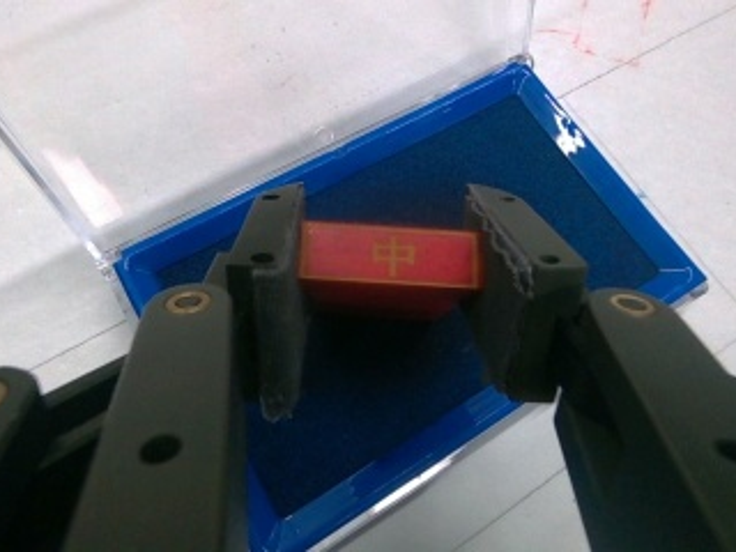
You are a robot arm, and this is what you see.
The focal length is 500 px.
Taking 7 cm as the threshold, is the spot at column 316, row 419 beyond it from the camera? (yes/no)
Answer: Yes.
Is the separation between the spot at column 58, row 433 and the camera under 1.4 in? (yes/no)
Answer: No.
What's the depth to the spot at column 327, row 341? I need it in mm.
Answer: Around 123 mm.
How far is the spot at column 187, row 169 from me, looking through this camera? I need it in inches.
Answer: Around 5.9 in.
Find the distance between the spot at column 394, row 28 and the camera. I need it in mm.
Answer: Around 176 mm.
